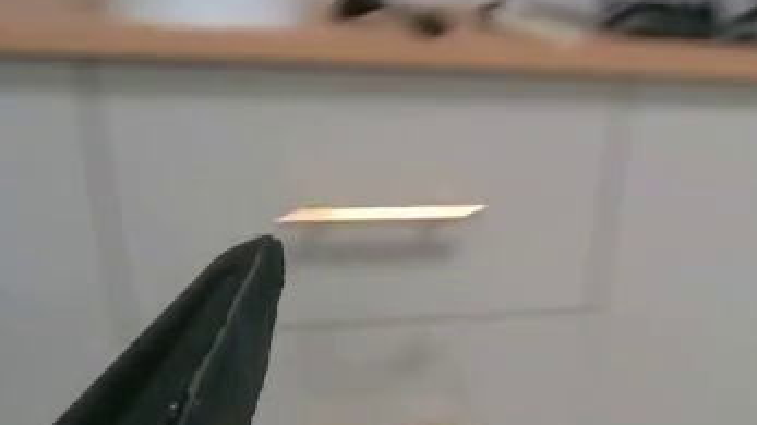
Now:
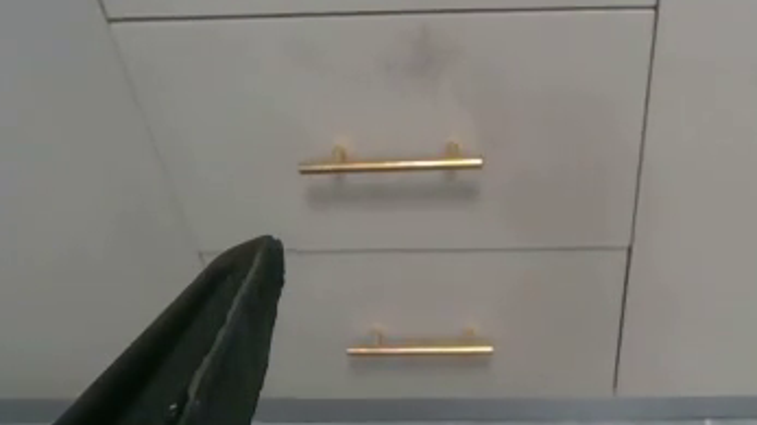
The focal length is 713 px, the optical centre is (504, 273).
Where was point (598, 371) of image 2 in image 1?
out of view
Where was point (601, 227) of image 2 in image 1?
out of view
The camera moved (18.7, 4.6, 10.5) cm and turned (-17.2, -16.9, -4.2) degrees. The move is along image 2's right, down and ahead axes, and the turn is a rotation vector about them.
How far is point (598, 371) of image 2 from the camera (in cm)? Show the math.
In image 1: out of view, so can't triangulate
Depth: about 87.4 cm
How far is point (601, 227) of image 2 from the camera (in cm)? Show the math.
In image 1: out of view, so can't triangulate
Depth: about 71.4 cm
